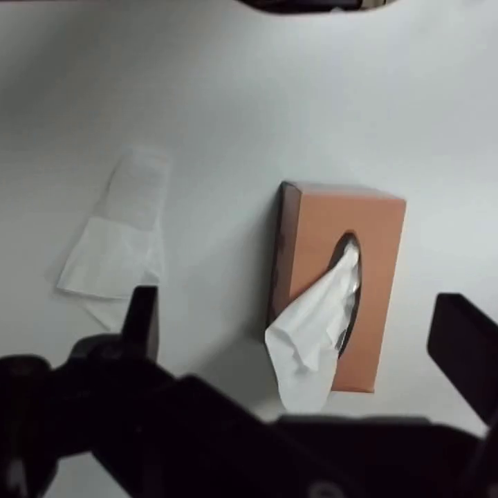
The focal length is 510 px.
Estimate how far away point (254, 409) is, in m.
0.741
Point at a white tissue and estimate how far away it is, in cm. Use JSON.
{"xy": [114, 263], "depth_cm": 67.5}
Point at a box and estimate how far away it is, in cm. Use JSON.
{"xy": [326, 211], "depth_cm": 54.5}
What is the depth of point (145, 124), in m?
0.638
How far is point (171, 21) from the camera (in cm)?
61.0
